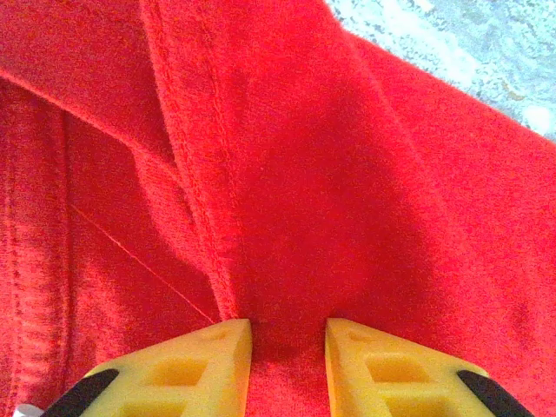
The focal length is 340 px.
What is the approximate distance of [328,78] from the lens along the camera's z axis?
0.266ft

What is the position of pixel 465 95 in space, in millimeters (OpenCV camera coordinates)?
(49, -30, 90)

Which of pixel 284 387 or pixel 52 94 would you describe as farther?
pixel 284 387

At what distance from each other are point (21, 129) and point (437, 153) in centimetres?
10.2

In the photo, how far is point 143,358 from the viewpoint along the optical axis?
0.068 metres

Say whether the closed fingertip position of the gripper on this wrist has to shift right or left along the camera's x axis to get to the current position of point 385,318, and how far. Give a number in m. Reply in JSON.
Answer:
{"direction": "right", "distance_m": 0.027}

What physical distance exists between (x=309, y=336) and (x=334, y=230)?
29mm

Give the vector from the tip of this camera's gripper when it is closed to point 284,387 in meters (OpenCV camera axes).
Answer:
(-0.001, 0.014, 0.000)

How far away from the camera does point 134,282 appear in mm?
87

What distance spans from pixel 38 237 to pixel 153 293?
3.0cm

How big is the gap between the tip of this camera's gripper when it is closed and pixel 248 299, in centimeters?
1.7

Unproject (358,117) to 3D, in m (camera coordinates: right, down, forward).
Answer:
(0.019, -0.022, 0.083)

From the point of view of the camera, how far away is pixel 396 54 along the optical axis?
9.1cm

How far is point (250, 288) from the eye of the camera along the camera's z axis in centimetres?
8.6

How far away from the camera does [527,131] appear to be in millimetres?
94

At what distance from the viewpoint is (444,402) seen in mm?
56

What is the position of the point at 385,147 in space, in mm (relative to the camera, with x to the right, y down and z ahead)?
(25, -15, 84)

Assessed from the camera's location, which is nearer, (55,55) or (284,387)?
(55,55)

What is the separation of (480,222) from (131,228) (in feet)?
0.310

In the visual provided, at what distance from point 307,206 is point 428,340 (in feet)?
0.166

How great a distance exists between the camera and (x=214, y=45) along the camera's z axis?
0.075m

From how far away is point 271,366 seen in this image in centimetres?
9.1
